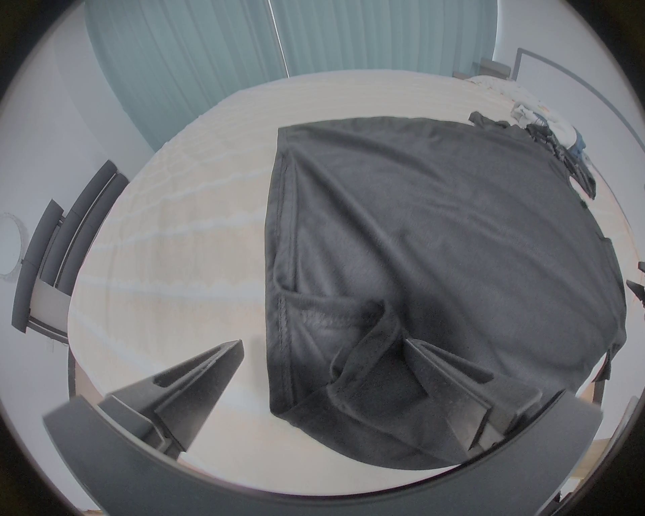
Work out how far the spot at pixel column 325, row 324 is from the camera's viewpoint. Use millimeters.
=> ~104 millimeters
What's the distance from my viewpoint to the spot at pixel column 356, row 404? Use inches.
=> ~3.1 inches
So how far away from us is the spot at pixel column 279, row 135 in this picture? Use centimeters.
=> ~24.5 centimeters
